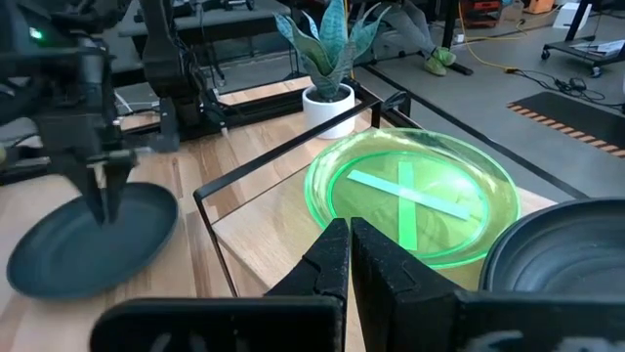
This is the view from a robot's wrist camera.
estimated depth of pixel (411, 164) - 11.0 inches
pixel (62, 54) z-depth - 12.1 inches
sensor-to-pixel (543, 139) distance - 81.9 inches
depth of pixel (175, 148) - 15.0 inches
